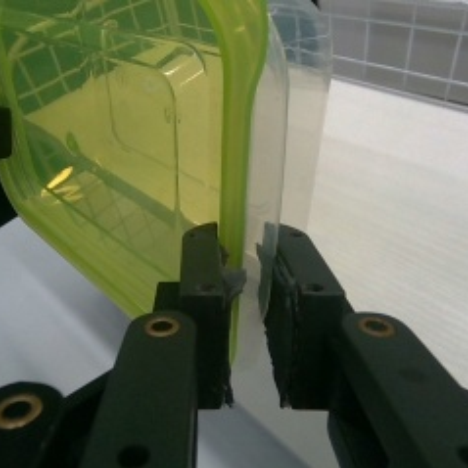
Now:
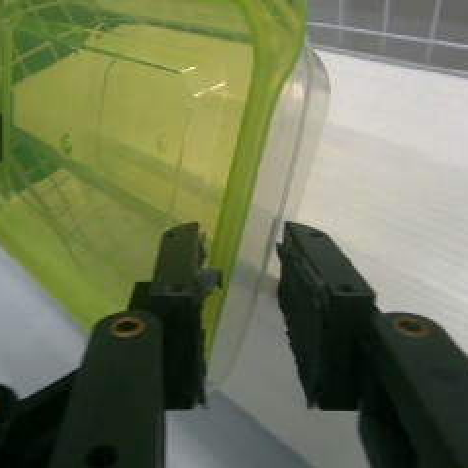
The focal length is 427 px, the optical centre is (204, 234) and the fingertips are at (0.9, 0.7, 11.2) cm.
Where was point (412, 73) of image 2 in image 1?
[431, 109]
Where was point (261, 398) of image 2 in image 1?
[266, 402]
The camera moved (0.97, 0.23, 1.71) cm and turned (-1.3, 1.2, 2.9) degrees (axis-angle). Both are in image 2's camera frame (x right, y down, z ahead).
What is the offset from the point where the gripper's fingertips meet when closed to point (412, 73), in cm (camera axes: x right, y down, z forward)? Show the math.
Match in image 1: (431, 109)
Lens distortion: small
With the camera's turn undone = (431, 109) rotated by (1.3, -1.2, -2.9) degrees = (414, 89)
Parallax in y = 89 - 73 = 16 px
Pixels from centre = 89 - 234 = -145 px
Depth = (focal length * move down - pixels from centre * move ahead) / parallax = (427 * 0.23 - (-145) * 1.71) / 16 = (98.21 - (-247.95)) / 16 = 346.16 / 16 = 21.6 cm
Right of the camera = (x - centre x) * depth / focal length = (412 - 204) * 21.6 / 427 = 10.5 cm
Down from the camera = (y - centre y) * depth / focal length = (73 - 234) * 21.6 / 427 = -8.1 cm
Offset = (right, down, depth) - fingertips = (10.5, -8.1, 21.6) - (0.9, 0.7, 11.2) = (9.6, -8.8, 10.4) cm
Between the fingers? no
